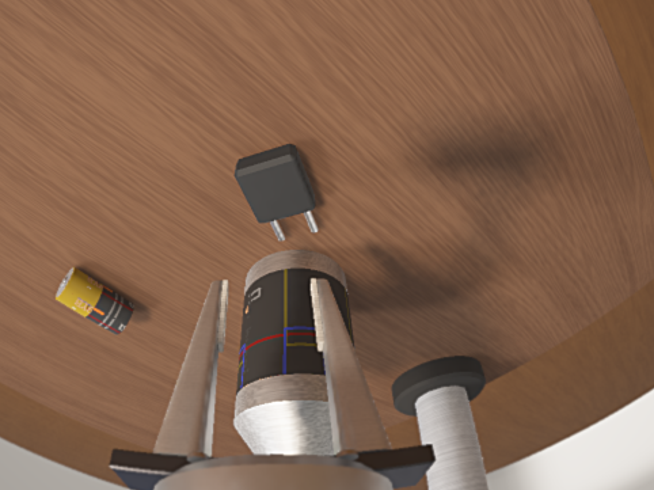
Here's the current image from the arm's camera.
**Question:** Estimate how much forward motion is left before the fingertips draw level with the charger. Use mm. Roughly is fine.
**Answer:** 54 millimeters

**Question:** Distance between end-effector fingertips and the surface at 581,137 in mm? Roughly is fine.
**Answer:** 193 millimeters

**Question:** Lateral offset, tool tip to the charger in mm? Roughly is fine.
**Answer:** right: 4 millimeters

**Question:** How should I move, left or right, to get my gripper in line with the battery?
**Answer:** left

**Question:** You're trying to reach the surface at 132,424. Move left or right?
**Answer:** left

